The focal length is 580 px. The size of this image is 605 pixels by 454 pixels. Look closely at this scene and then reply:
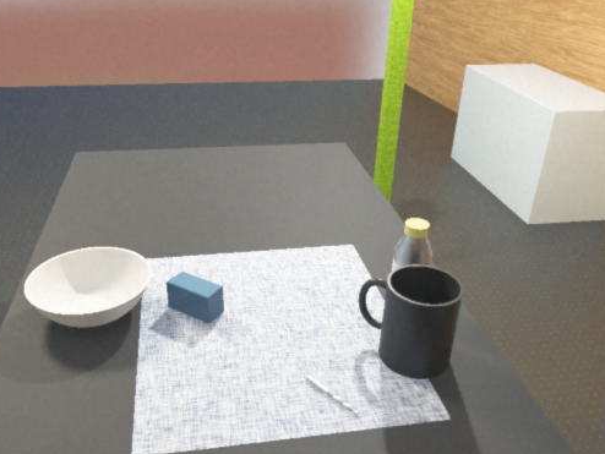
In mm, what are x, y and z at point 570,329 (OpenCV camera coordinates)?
(949, 365, 2113)

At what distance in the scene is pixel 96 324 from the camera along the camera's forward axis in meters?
0.72

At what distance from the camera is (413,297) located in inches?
28.85

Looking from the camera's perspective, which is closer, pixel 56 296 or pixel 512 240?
pixel 56 296

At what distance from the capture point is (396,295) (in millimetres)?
655

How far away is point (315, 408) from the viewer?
639 mm

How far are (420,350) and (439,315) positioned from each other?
0.05 metres

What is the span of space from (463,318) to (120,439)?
18.23 inches

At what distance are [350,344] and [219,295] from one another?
181 mm

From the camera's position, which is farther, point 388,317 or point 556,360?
point 556,360

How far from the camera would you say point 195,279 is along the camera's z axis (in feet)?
2.54

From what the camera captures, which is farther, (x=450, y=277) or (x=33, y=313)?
(x=33, y=313)

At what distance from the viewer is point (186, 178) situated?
3.874 feet

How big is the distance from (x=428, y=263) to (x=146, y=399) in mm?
383

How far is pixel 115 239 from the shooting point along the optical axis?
94.8 cm

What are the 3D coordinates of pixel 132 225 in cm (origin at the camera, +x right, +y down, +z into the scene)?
(-29.3, -0.2, 99.2)

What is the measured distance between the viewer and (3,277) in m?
2.25

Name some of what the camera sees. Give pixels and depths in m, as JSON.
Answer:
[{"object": "block", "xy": [195, 296], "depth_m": 0.750}, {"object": "mug", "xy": [415, 324], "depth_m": 0.653}, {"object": "bowl", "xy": [88, 285], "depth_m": 0.812}]
